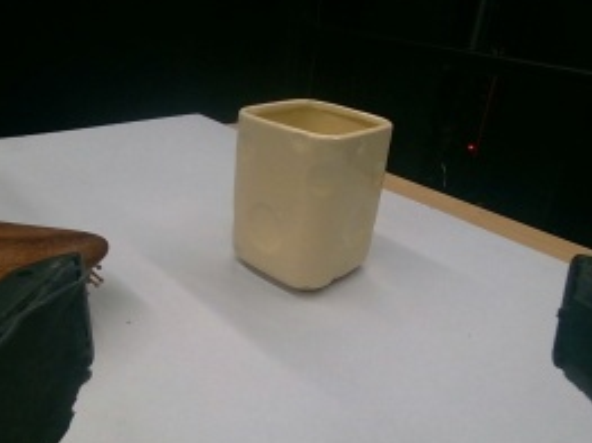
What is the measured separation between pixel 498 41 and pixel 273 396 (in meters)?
2.01

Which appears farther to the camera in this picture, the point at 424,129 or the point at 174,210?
the point at 424,129

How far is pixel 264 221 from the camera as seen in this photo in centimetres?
31.6

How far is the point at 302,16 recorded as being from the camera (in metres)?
1.46

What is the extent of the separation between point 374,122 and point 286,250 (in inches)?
4.12

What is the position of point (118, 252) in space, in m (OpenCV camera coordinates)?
(-0.129, 0.023, 0.349)

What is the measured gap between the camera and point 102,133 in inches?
23.39

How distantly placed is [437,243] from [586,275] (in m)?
0.34

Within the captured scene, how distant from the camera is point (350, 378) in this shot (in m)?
0.26

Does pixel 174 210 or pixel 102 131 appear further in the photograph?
pixel 102 131

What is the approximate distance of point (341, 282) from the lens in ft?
1.13

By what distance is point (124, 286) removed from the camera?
31.2 centimetres

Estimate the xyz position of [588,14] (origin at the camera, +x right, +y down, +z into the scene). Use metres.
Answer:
(0.889, -0.630, 1.538)

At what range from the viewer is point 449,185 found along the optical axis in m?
2.10

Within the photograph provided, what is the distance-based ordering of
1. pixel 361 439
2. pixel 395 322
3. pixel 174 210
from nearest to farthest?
pixel 361 439, pixel 395 322, pixel 174 210

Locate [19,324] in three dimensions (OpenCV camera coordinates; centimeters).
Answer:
(-3.9, 1.4, 6.6)

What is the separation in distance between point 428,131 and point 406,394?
1.54 meters

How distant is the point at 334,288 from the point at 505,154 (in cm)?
181.6

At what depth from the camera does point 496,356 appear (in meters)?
0.29

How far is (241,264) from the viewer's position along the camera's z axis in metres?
0.35

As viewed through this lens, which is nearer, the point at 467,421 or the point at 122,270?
the point at 467,421

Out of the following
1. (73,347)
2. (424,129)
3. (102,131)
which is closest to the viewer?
(73,347)

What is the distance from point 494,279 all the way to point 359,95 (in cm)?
143.2
